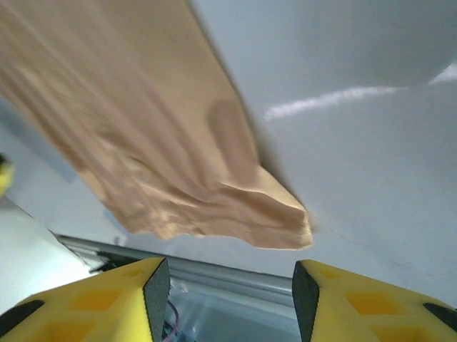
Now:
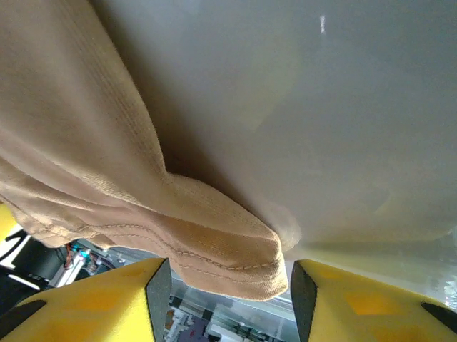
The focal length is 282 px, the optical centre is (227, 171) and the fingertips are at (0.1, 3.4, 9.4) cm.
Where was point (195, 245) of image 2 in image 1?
[260, 217]
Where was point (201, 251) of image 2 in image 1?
[263, 220]
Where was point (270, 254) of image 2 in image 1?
[300, 219]
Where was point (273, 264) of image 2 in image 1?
[303, 225]
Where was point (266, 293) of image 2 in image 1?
[299, 244]
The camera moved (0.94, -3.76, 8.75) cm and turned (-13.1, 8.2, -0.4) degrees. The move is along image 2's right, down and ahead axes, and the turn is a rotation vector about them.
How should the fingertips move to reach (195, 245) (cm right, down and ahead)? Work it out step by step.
Same point in image 1: (260, 217)
Lens distortion: small
Corrected for the turn = (260, 217) rotated by (13.1, -8.2, 0.4) degrees = (219, 152)
Parallax in y = 152 − 245 = -93 px
Pixels from centre = 152 − 171 = -19 px
Depth = (focal length × move down − pixels from centre × move ahead) ÷ parallax = (282 × (-3.76) − (-19) × 8.75) ÷ (-93) = (-1060.32 − (-166.25)) ÷ (-93) = -894.07 ÷ (-93) = 9.6 cm
Right of the camera = (x − centre x) × depth ÷ focal length = (195 − 227) × 9.6 ÷ 282 = -1.1 cm
Down from the camera = (y − centre y) × depth ÷ focal length = (245 − 171) × 9.6 ÷ 282 = 2.5 cm
From the fingertips = (right, down, depth) − fingertips = (-1.1, 2.5, 9.6) − (0.1, 3.4, 9.4) = (-1.2, -0.9, 0.2) cm
Would the fingertips close on that exact spot? maybe
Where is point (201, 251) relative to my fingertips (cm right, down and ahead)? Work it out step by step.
Same point in image 1: (263, 220)
Lens distortion: small
Corrected for the turn = (263, 220) rotated by (13.1, -8.2, 0.4) degrees = (222, 155)
Parallax in y = 155 − 251 = -96 px
Pixels from centre = 155 − 171 = -16 px
Depth = (focal length × move down − pixels from centre × move ahead) ÷ parallax = (282 × (-3.76) − (-16) × 8.75) ÷ (-96) = (-1060.32 − (-140)) ÷ (-96) = -920.32 ÷ (-96) = 9.6 cm
Right of the camera = (x − centre x) × depth ÷ focal length = (201 − 227) × 9.6 ÷ 282 = -0.9 cm
Down from the camera = (y − centre y) × depth ÷ focal length = (251 − 171) × 9.6 ÷ 282 = 2.7 cm
From the fingertips = (right, down, depth) − fingertips = (-0.9, 2.7, 9.6) − (0.1, 3.4, 9.4) = (-1.0, -0.7, 0.2) cm
Would the fingertips close on that exact spot? yes
